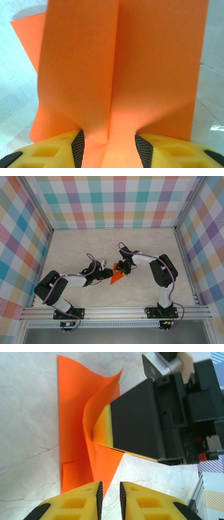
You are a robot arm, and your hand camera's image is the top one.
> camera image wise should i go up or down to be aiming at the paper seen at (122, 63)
up
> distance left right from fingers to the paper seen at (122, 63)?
right by 0.4 cm
